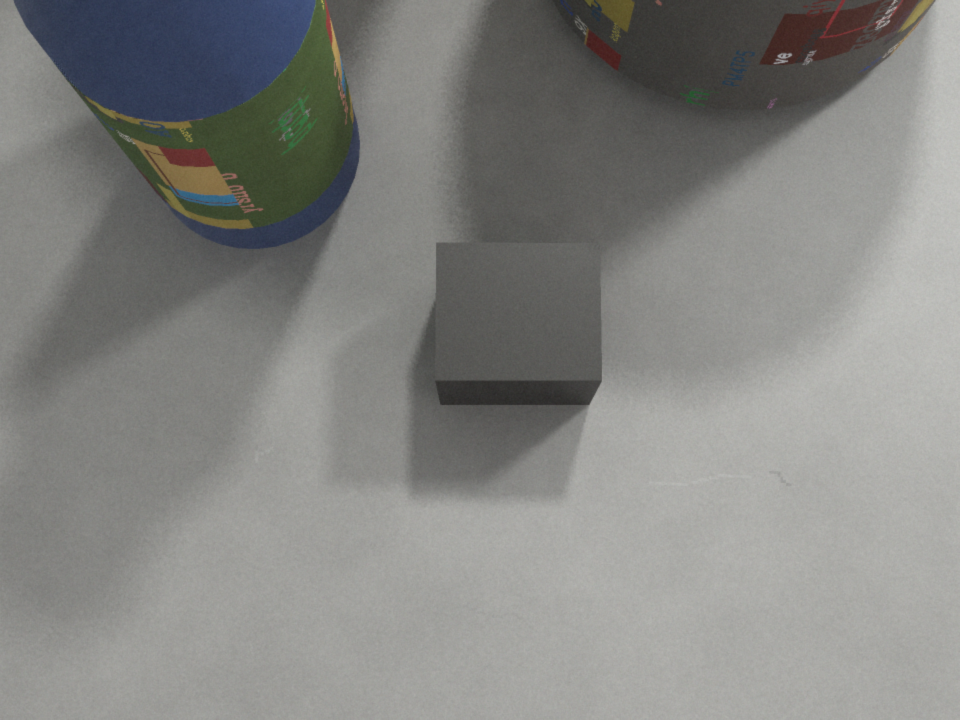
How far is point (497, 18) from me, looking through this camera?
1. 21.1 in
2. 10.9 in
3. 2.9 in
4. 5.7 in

2

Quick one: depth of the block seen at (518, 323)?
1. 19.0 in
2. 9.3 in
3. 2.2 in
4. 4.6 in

2

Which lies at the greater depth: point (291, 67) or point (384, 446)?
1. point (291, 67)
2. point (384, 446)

2

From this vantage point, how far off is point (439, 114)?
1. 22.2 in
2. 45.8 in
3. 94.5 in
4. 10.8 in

4

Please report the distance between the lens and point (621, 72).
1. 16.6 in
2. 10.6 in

2

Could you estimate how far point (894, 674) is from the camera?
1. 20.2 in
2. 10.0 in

2

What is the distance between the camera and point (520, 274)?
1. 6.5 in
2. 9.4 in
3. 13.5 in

2

